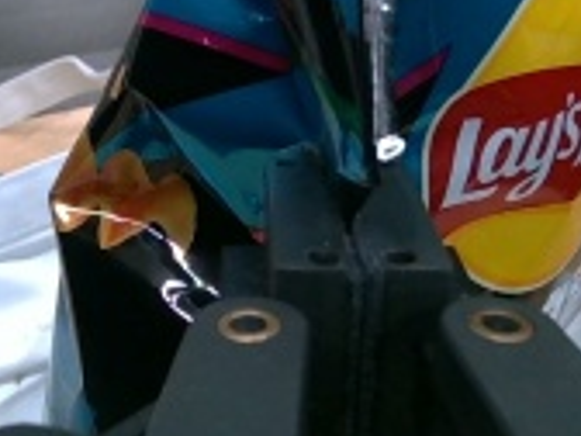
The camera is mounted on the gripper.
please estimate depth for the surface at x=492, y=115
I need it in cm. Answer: It's roughly 11.7 cm from the lens.
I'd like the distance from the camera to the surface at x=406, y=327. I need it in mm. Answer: Roughly 83 mm from the viewpoint.
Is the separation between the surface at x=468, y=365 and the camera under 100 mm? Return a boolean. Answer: True
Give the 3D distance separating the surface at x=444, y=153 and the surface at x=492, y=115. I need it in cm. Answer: Roughly 0.9 cm in a straight line.
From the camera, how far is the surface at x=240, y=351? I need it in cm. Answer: Estimated at 6.9 cm.
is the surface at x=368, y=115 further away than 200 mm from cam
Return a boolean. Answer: False
